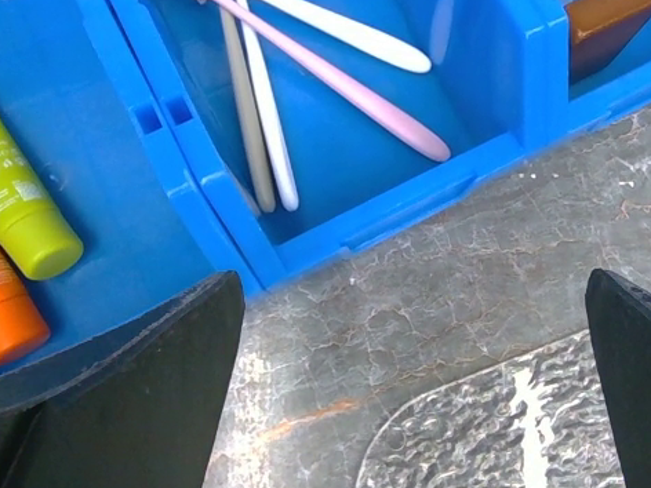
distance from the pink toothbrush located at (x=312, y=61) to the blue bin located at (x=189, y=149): 12.7cm.
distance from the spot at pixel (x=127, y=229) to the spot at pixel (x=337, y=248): 12.2cm.
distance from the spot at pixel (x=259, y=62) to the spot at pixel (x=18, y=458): 28.7cm.
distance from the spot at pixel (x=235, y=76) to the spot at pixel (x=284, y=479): 21.1cm.
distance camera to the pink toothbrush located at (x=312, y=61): 32.6cm.
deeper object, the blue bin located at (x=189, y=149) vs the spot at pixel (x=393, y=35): The spot at pixel (x=393, y=35).
